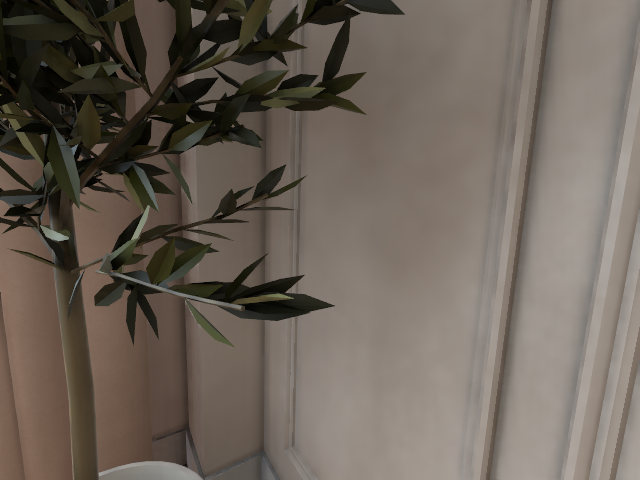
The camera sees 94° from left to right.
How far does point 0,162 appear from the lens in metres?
0.317

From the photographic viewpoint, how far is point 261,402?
3.353 feet

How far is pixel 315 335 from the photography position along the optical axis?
723 mm

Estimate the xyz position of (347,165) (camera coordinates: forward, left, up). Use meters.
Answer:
(0.589, -0.054, 0.147)

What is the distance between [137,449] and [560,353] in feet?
3.385

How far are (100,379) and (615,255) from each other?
3.287 feet

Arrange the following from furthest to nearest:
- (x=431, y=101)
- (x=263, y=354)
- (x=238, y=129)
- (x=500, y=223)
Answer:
(x=263, y=354)
(x=431, y=101)
(x=500, y=223)
(x=238, y=129)

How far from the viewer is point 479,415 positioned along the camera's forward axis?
375 mm

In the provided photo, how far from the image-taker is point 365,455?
23.23 inches

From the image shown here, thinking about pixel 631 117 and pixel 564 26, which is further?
pixel 564 26

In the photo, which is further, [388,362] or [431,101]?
[388,362]

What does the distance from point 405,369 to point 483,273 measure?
21.6 cm

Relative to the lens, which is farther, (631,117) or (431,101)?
(431,101)

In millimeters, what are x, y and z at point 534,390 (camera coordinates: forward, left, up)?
(337, -241, -169)

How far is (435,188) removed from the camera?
0.428m

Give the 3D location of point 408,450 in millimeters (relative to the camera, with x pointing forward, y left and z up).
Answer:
(497, -147, -349)

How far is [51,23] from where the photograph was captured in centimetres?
21.1

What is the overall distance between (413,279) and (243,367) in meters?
0.723

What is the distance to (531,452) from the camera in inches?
13.49

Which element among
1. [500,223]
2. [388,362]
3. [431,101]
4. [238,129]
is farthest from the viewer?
[388,362]

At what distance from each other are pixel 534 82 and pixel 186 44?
34.8cm

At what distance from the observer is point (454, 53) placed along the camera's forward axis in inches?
15.52

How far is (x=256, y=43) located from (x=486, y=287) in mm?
370
